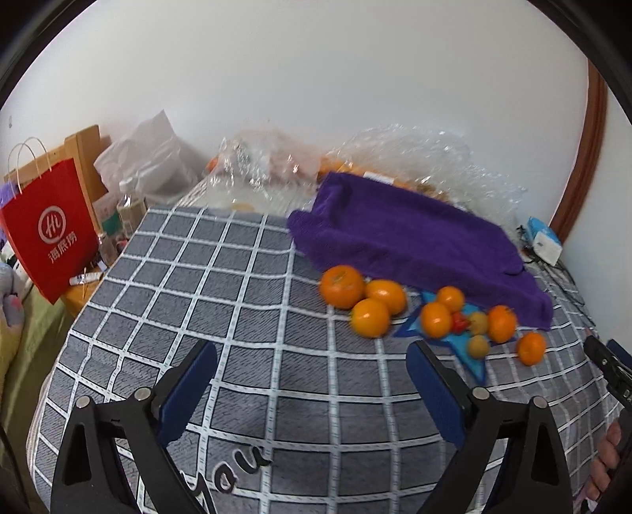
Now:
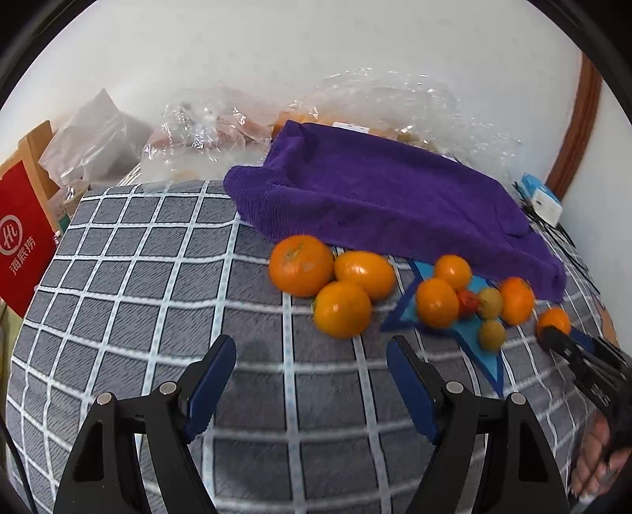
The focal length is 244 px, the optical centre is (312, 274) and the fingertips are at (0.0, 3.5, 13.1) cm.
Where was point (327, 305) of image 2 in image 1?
[361, 314]
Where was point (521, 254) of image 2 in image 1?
[510, 289]
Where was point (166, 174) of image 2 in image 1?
[227, 201]
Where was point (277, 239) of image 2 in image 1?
[325, 267]
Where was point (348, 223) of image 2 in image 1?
[376, 260]
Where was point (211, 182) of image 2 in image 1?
[269, 217]
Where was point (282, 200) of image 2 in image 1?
[329, 240]
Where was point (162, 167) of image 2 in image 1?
[224, 195]
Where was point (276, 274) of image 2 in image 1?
[325, 291]
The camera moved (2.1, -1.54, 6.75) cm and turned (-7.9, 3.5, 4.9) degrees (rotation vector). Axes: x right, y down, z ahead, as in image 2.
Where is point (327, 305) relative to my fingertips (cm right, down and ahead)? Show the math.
Match in image 1: (361, 314)
Lens distortion: small
Corrected for the turn = (361, 314) rotated by (7.9, -3.5, -4.9) degrees = (347, 276)
Parallax in y = 276 - 305 = -29 px
Pixels from centre = 276 - 274 = 2 px
Depth = (focal length · move down - pixels from centre · move ahead) / parallax = (244 · (-1.54) - 2 · 6.75) / (-29) = (-375.76 - 13.5) / (-29) = -389.26 / (-29) = 13.4 cm
Right of the camera = (x - centre x) · depth / focal length = (327 - 312) · 13.4 / 244 = 0.8 cm
Down from the camera = (y - centre y) · depth / focal length = (305 - 274) · 13.4 / 244 = 1.7 cm
From the fingertips = (right, down, depth) - fingertips = (0.8, 1.7, 13.4) - (0.0, 3.5, 13.1) = (0.8, -1.8, 0.3) cm
Between the fingers? maybe
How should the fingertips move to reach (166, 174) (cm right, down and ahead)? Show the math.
Match in image 1: (227, 201)
Lens distortion: too large to triangulate
Depth ≈ 22.5 cm
Right of the camera ≈ -16.7 cm
Down from the camera ≈ -11.5 cm
From the fingertips = (right, down, depth) - fingertips = (-16.7, -11.5, 22.5) - (0.0, 3.5, 13.1) = (-16.7, -15.0, 9.4) cm
Between the fingers? no
